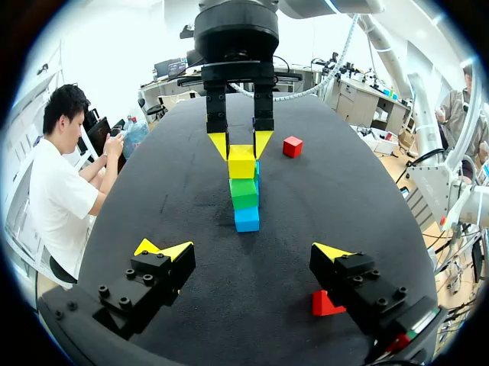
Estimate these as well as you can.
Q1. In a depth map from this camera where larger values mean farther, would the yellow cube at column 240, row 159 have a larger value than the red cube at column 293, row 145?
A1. No

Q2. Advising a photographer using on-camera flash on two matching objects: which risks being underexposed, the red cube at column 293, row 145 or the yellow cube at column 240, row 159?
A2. The red cube

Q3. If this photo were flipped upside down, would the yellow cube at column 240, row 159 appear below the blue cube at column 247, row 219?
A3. Yes

